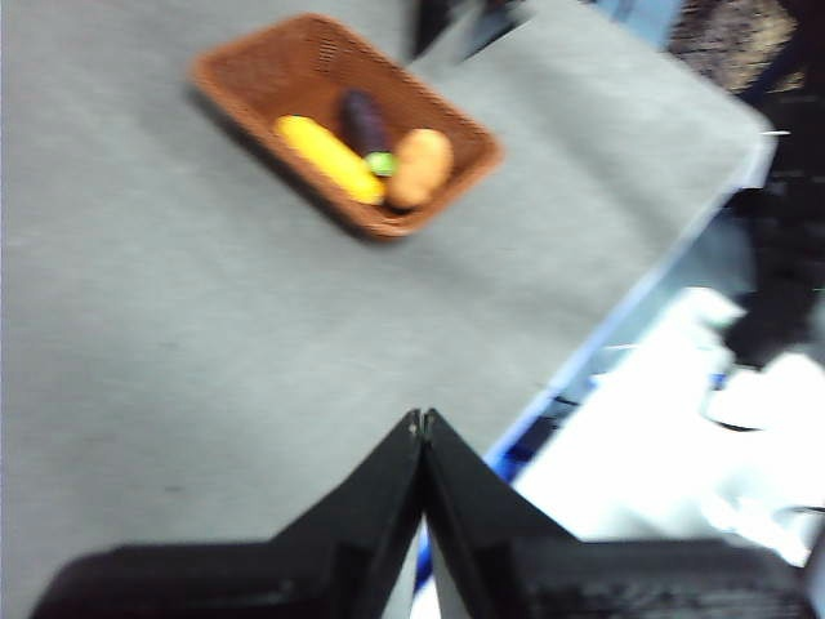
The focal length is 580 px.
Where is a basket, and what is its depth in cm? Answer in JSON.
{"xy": [297, 65], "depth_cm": 65.9}
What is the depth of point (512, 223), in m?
0.638
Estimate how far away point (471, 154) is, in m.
0.630
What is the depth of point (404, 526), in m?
0.100
